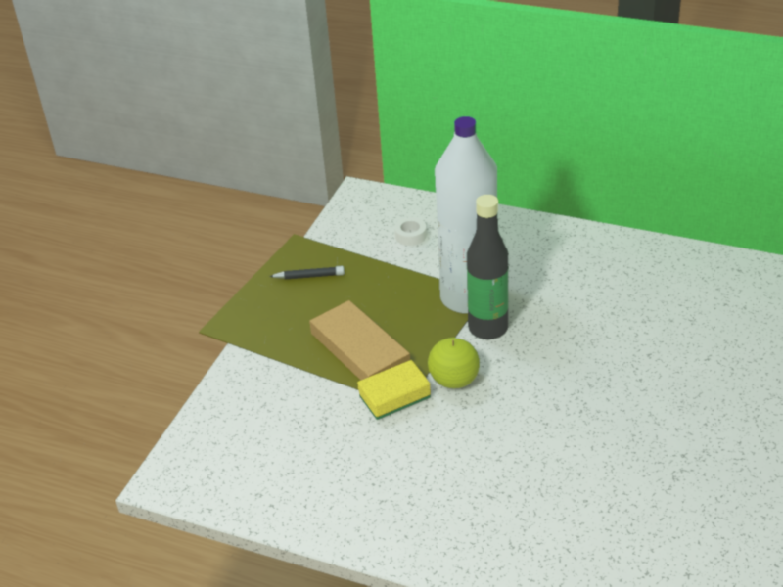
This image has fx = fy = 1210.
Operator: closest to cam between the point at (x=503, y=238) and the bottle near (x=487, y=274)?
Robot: bottle near (x=487, y=274)
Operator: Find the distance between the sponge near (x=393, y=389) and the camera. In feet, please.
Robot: 5.5
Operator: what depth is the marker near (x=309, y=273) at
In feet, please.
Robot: 6.2
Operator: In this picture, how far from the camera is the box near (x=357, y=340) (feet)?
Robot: 5.7
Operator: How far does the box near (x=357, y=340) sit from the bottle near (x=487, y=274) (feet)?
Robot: 0.7
